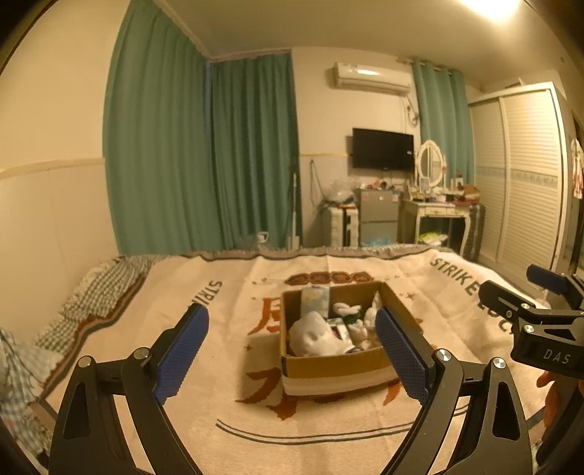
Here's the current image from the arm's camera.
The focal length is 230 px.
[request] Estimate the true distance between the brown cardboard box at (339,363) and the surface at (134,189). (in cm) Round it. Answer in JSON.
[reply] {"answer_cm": 128}
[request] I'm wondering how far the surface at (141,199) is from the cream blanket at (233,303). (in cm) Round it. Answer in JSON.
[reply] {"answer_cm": 97}
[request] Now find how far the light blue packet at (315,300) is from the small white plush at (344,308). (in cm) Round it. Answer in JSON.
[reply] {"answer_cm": 7}
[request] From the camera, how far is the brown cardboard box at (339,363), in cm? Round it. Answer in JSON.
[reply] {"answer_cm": 27}
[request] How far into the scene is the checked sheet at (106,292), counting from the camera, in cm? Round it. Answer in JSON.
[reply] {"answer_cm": 58}
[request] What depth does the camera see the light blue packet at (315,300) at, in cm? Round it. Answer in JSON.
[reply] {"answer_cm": 42}
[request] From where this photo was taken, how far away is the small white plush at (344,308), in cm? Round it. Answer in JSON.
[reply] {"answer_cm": 43}
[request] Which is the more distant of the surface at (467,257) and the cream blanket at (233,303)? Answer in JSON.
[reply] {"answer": "surface at (467,257)"}
